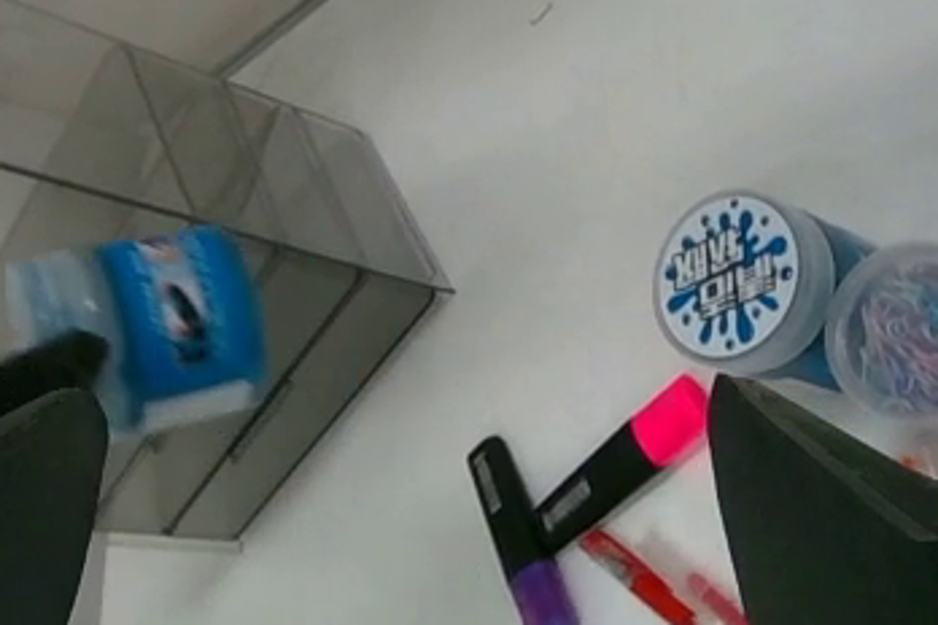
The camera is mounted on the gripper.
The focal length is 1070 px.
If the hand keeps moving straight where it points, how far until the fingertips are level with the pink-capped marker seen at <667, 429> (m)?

0.154 m

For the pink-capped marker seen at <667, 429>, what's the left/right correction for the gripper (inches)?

Right: 4.0 in

